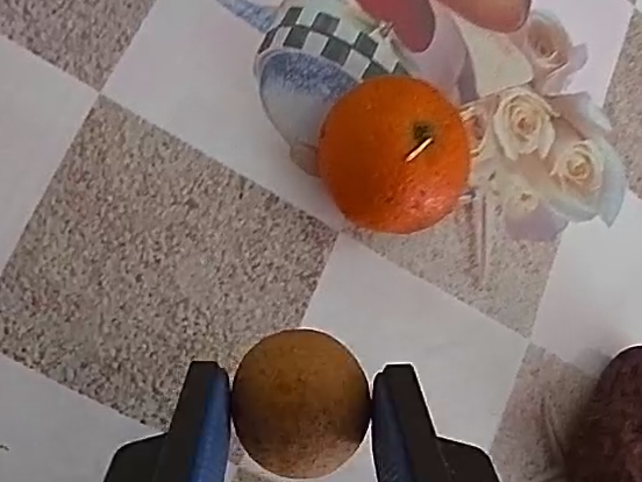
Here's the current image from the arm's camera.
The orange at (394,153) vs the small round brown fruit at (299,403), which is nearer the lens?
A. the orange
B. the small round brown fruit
B.
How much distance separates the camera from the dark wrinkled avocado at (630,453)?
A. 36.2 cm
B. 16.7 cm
B.
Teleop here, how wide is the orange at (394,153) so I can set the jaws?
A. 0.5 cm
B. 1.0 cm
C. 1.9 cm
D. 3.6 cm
D.
